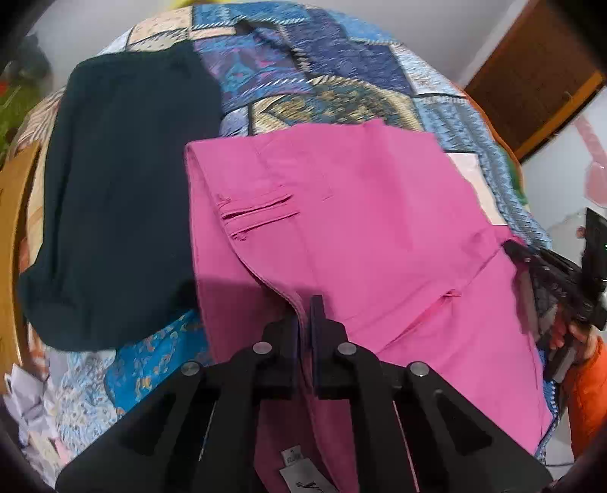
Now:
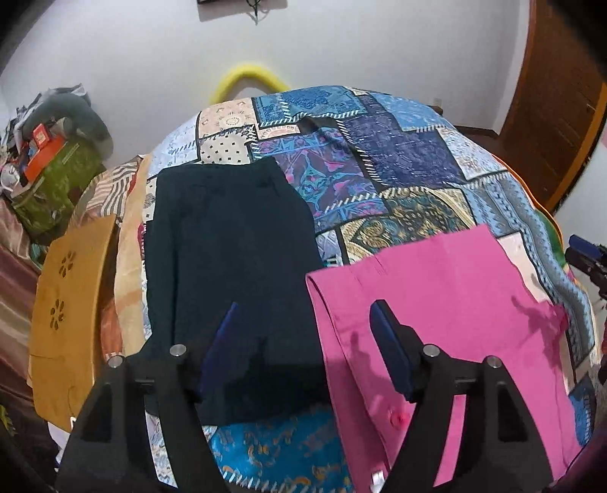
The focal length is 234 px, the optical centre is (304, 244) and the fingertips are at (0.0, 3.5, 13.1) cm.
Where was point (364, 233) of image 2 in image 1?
[281, 106]
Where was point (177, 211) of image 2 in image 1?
[79, 103]
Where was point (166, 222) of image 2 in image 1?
[66, 116]
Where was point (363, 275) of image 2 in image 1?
[268, 150]
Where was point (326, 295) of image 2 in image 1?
[208, 169]
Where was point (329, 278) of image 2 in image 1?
[216, 149]
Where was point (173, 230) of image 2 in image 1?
[72, 124]
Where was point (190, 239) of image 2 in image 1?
[87, 132]
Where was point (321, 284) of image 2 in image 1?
[203, 155]
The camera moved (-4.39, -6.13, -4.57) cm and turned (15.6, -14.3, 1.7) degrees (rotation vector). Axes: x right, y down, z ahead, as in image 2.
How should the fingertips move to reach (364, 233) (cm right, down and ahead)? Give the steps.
Match in image 1: (281, 106)
Lens distortion: too large to triangulate
Depth: about 26.8 cm
Right of the camera: about 7.1 cm
Down from the camera: about -1.3 cm
From the fingertips = (right, down, depth) - fingertips = (7.1, -1.3, 26.8) - (0.0, 3.5, 13.1) = (7.1, -4.8, 13.7) cm
Between the fingers? no
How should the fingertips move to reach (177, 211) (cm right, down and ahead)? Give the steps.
Match in image 1: (79, 103)
Lens distortion: too large to triangulate
Depth: about 25.3 cm
Right of the camera: about -15.5 cm
Down from the camera: about -4.1 cm
From the fingertips = (right, down, depth) - fingertips = (-15.5, -4.1, 25.3) - (0.0, 3.5, 13.1) = (-15.5, -7.6, 12.2) cm
Between the fingers? no
